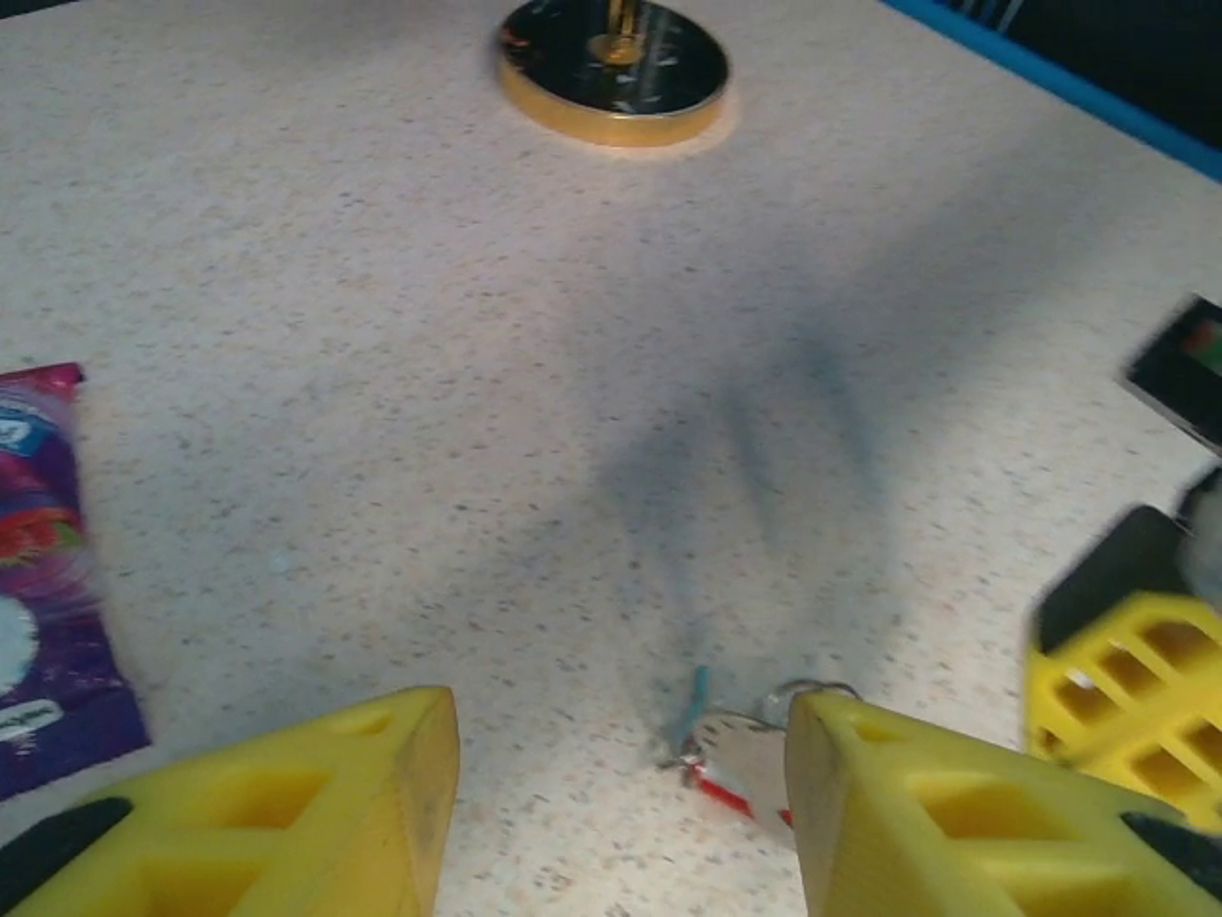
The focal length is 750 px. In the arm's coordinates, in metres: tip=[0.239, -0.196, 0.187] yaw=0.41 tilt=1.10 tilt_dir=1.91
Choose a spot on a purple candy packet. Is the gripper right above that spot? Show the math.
Purple candy packet: at (69, 715)
Going straight down, the gripper lands at: (538, 886)
Gap right in the picture ≈ -0.154 m
Gap up in the picture ≈ 0.041 m
Picture right, in the arm's axes = (cos(yaw), sin(yaw)) = (cos(0.41), sin(0.41)) = (0.917, 0.399)
Picture up, in the arm's axes = (-sin(yaw), cos(yaw)) = (-0.399, 0.917)
Move = gap right × picture right + gap up × picture up = -0.154 × (0.917, 0.399) + 0.041 × (-0.399, 0.917) = (-0.158, -0.024) m
New position = tip + move = (0.239, -0.196) + (-0.158, -0.024) = (0.081, -0.220) m
Length of the move = √((-0.158)² + (-0.024)²) = 0.160 m
Lined up (within 0.02 m)? 0.160 ≥ 0.02, so no
